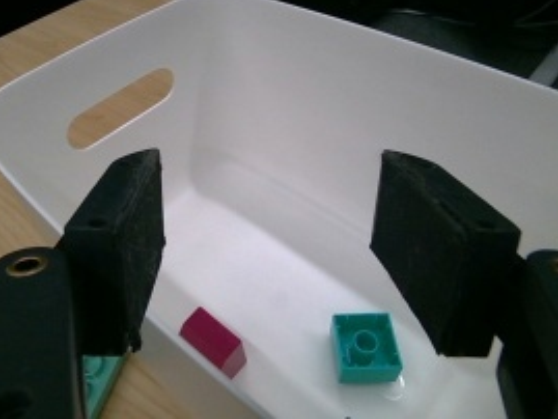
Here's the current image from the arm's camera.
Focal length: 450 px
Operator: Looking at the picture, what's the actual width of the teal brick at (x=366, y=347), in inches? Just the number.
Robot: 1.3
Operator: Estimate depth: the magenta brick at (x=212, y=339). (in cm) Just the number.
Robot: 23.8
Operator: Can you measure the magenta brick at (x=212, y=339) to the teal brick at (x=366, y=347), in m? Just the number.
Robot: 0.087
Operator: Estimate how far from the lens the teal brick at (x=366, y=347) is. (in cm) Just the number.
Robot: 25.2
